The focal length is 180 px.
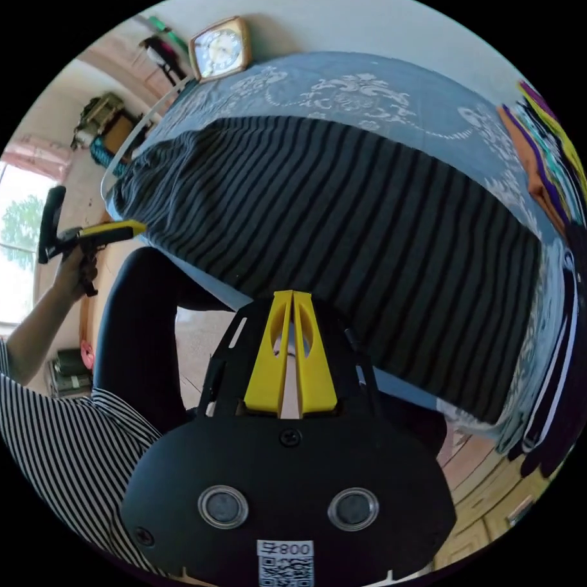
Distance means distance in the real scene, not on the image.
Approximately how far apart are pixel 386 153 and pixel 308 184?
0.14 meters

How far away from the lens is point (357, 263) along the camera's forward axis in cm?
22.8

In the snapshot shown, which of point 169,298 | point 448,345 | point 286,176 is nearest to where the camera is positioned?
point 448,345

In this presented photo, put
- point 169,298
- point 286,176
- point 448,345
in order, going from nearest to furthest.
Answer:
point 448,345, point 286,176, point 169,298

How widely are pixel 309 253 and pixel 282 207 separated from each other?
0.10m

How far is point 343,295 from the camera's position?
225 mm

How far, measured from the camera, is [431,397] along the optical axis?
0.602ft

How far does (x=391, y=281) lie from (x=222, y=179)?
14.66 inches

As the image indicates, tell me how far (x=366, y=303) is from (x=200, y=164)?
47.3 centimetres

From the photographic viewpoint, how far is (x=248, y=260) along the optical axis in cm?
27.2

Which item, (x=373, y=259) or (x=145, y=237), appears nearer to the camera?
(x=373, y=259)

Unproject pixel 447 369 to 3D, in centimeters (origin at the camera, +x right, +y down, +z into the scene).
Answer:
(20.3, 9.7, 17.2)

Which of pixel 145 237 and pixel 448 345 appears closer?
pixel 448 345

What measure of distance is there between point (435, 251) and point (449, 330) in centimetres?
10.7

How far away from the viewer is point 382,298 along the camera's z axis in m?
0.21

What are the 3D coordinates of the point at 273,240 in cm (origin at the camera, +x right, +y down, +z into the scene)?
(-3.0, -8.0, 26.7)

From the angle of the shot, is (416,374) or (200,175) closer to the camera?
(416,374)

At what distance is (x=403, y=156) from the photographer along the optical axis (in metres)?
0.20

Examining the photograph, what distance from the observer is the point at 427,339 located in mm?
190

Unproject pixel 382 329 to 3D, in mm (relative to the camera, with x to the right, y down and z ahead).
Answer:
(110, 44, 205)

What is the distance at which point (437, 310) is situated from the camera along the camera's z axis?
19.1 centimetres

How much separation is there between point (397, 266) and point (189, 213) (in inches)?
15.71

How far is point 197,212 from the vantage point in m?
0.32
